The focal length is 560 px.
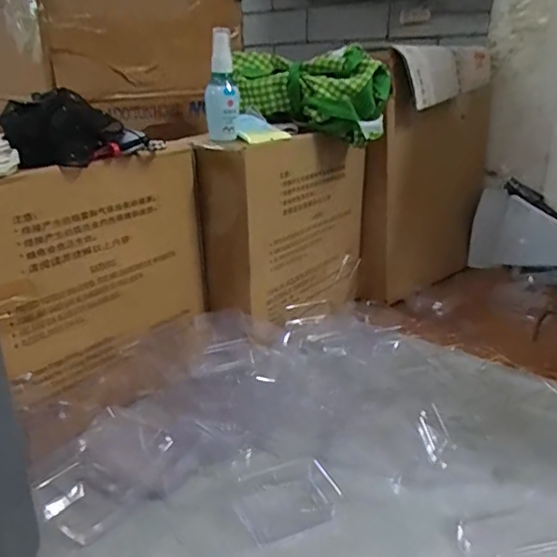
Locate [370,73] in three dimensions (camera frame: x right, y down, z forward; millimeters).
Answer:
(113, -251, 689)

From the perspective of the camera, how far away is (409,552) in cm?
43.6

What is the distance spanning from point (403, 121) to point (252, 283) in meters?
0.36

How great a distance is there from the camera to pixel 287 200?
69.4 cm

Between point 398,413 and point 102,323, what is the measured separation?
327mm

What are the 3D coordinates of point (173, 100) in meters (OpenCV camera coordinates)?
(-0.159, -0.270, 0.852)

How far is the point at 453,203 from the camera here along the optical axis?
1035 millimetres

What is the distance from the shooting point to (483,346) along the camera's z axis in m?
0.79

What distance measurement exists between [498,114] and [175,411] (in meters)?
0.84

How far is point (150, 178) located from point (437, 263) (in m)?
0.63

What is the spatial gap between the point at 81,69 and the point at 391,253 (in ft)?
1.76

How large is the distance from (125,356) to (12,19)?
1.689ft

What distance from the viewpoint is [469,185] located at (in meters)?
1.05

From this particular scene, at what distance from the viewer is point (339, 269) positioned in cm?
84.2

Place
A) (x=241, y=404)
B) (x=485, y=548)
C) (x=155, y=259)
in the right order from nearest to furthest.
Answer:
(x=485, y=548), (x=241, y=404), (x=155, y=259)

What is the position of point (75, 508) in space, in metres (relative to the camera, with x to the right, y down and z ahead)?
(-0.180, 0.204, 0.499)

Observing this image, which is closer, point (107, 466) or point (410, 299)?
point (107, 466)

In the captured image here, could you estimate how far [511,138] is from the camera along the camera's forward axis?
3.467 feet

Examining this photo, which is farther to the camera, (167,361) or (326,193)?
(326,193)

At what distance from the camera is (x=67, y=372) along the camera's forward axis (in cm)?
56.3

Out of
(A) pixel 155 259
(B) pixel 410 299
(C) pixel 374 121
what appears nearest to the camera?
(A) pixel 155 259

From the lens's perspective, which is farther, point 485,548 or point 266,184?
point 266,184

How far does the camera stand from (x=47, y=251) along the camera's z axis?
0.51 m
